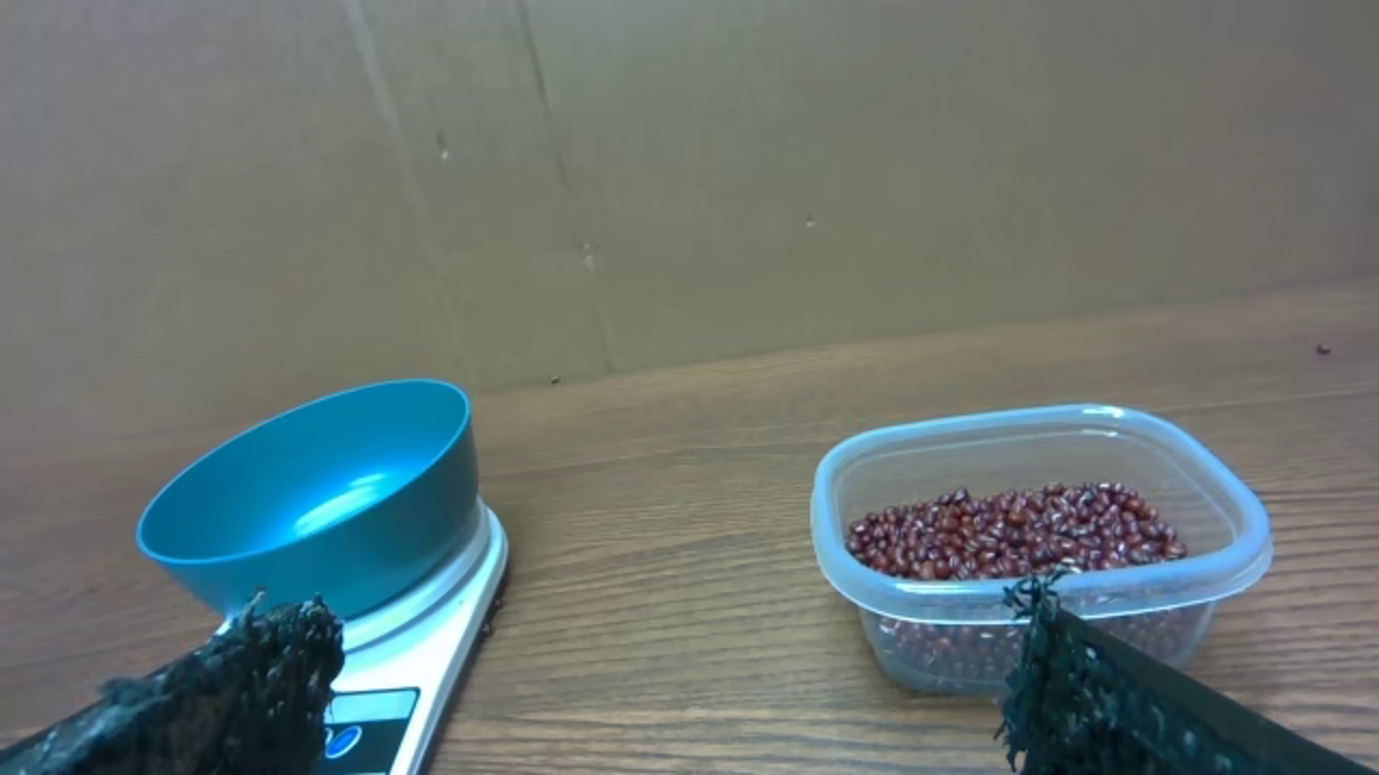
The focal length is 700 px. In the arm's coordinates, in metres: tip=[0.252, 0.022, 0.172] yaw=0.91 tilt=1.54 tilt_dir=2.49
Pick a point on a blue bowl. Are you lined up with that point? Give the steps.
Blue bowl: at (352, 453)
Where the gripper would land, going straight down: below the image
Error right in the image ≈ -0.239 m
Error up in the image ≈ 0.304 m
Image right, in the arm's axes = (cos(yaw), sin(yaw)) = (cos(0.91), sin(0.91)) = (0.614, 0.790)
Image up, in the arm's axes = (-sin(yaw), cos(yaw)) = (-0.790, 0.614)
Move = error right × image right + error up × image up = -0.239 × (0.614, 0.790) + 0.304 × (-0.790, 0.614) = (-0.387, -0.002) m
Target = tip + move = (0.252, 0.022) + (-0.387, -0.002) = (-0.135, 0.020) m
Distance to move = √((-0.387)² + (-0.002)²) = 0.387 m
Lined up (within 0.02 m)? 0.387 ≥ 0.02, so no
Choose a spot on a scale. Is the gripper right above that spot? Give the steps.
Scale: at (414, 638)
Where the gripper would land, going straight down: below the image
Error right in the image ≈ -0.168 m
Error up in the image ≈ 0.182 m
Image right, in the arm's axes = (cos(yaw), sin(yaw)) = (cos(0.91), sin(0.91)) = (0.614, 0.790)
Image up, in the arm's axes = (-sin(yaw), cos(yaw)) = (-0.790, 0.614)
Move = error right × image right + error up × image up = -0.168 × (0.614, 0.790) + 0.182 × (-0.790, 0.614) = (-0.247, -0.021) m
Target = tip + move = (0.252, 0.022) + (-0.247, -0.021) = (0.005, 0.001) m
Distance to move = √((-0.247)² + (-0.021)²) = 0.248 m
Lined up (within 0.02 m)? 0.248 ≥ 0.02, so no
